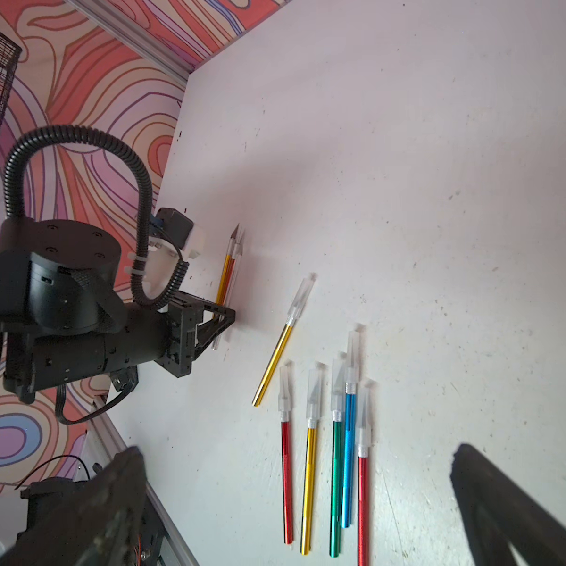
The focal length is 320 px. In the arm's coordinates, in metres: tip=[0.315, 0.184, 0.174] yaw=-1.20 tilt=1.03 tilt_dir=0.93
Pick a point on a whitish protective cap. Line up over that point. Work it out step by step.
Whitish protective cap: pixel (286, 368)
Going straight down, the gripper lands at: (465, 434)
Gap right in the picture ≈ -0.168 m
Gap up in the picture ≈ 0.051 m
Picture right, in the arm's axes = (cos(yaw), sin(yaw)) = (cos(-1.20), sin(-1.20)) = (0.362, -0.932)
Picture up, in the arm's axes = (-sin(yaw), cos(yaw)) = (0.932, 0.362)
Move = gap right * picture right + gap up * picture up = -0.168 * (0.362, -0.932) + 0.051 * (0.932, 0.362) = (-0.013, 0.175) m
Target = tip + move = (0.315, 0.184) + (-0.013, 0.175) = (0.302, 0.359) m
Distance to move = sqrt((-0.013)^2 + 0.175^2) = 0.175 m
Lined up to begin with (within 0.02 m)? 0.175 >= 0.02, so no
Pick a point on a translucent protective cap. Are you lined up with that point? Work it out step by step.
Translucent protective cap: pixel (308, 281)
Going straight down, the gripper lands at: (465, 434)
Gap right in the picture ≈ -0.135 m
Gap up in the picture ≈ 0.133 m
Picture right, in the arm's axes = (cos(yaw), sin(yaw)) = (cos(-1.20), sin(-1.20)) = (0.362, -0.932)
Picture up, in the arm's axes = (-sin(yaw), cos(yaw)) = (0.932, 0.362)
Move = gap right * picture right + gap up * picture up = -0.135 * (0.362, -0.932) + 0.133 * (0.932, 0.362) = (0.075, 0.174) m
Target = tip + move = (0.315, 0.184) + (0.075, 0.174) = (0.390, 0.358) m
Distance to move = sqrt(0.075^2 + 0.174^2) = 0.189 m
Lined up (within 0.02 m)? 0.189 >= 0.02, so no
